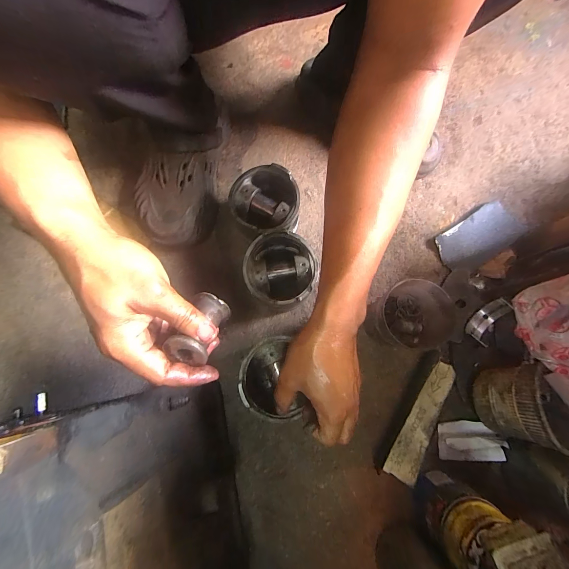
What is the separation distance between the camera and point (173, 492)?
0.890 feet

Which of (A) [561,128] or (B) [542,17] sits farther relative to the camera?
(B) [542,17]

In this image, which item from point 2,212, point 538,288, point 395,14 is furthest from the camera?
point 2,212

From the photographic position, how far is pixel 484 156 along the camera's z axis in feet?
1.606

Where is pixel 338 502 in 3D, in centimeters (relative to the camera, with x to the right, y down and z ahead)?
(7.0, 28.1, 36.3)

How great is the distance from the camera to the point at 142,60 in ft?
0.638

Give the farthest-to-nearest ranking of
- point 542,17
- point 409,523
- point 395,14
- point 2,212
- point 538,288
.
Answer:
1. point 542,17
2. point 2,212
3. point 409,523
4. point 538,288
5. point 395,14

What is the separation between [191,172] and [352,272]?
10.95 inches

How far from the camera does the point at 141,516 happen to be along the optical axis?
236mm

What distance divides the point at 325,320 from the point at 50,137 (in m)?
0.278

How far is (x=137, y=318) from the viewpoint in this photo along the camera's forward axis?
8.21 inches

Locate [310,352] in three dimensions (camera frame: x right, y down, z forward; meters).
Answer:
(0.024, 0.064, 0.266)

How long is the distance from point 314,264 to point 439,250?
21.9 cm

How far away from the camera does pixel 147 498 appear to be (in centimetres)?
24.4

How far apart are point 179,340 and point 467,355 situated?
1.258 feet

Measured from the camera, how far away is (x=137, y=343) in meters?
0.207

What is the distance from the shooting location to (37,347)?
1.336 ft

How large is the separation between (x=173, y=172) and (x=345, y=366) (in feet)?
1.114

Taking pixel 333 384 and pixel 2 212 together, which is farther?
pixel 2 212

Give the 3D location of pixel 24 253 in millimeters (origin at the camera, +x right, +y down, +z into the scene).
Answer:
(-406, -48, 440)

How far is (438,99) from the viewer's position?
0.233 m

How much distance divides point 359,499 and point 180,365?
1.012 feet
